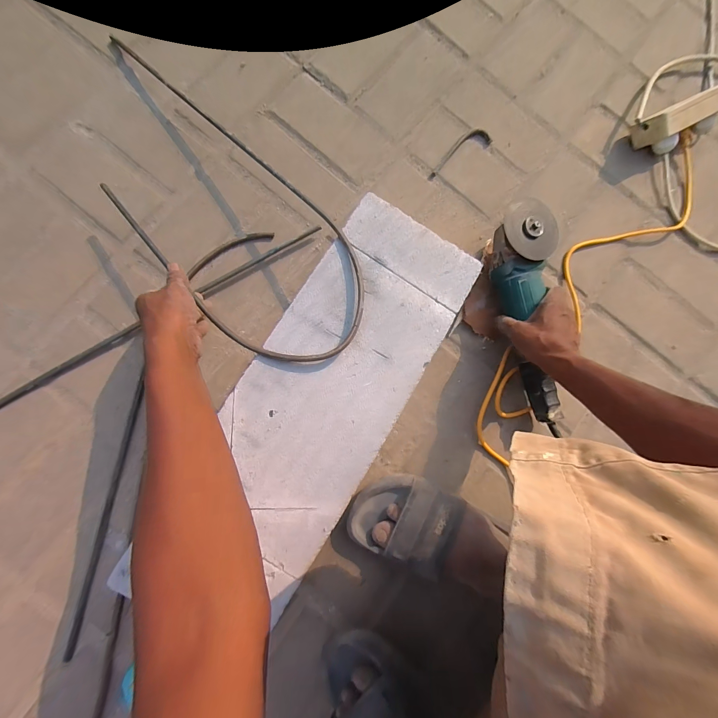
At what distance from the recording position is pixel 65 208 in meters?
0.454

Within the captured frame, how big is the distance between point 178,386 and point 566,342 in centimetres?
45.9

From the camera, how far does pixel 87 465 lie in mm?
449

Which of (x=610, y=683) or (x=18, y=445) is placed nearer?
(x=610, y=683)

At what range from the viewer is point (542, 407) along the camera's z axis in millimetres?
473

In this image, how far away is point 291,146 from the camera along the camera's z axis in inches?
19.79

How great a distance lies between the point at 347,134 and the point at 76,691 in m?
0.876

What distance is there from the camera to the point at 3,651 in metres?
0.415

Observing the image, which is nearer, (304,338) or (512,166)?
(304,338)

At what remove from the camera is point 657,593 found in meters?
0.099

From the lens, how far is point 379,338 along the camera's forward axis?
0.431m

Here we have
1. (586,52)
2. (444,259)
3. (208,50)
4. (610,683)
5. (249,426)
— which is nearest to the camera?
(610,683)

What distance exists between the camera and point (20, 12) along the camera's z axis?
0.462 metres

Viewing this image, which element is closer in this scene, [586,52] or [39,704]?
[39,704]

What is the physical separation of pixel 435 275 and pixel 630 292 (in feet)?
1.251

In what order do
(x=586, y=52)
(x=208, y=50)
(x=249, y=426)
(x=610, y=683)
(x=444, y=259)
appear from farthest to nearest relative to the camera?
(x=586, y=52), (x=208, y=50), (x=444, y=259), (x=249, y=426), (x=610, y=683)

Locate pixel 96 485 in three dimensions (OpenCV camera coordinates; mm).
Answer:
(-369, 179, 442)

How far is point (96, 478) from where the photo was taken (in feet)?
1.459

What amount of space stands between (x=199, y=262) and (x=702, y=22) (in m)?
1.023

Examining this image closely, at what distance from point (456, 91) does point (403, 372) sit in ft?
1.648

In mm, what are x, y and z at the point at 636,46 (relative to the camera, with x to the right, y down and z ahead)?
(509, -573, 576)

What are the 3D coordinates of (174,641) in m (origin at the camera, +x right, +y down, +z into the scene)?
(-0.120, 0.184, 0.205)

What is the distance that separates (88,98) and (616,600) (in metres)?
0.767
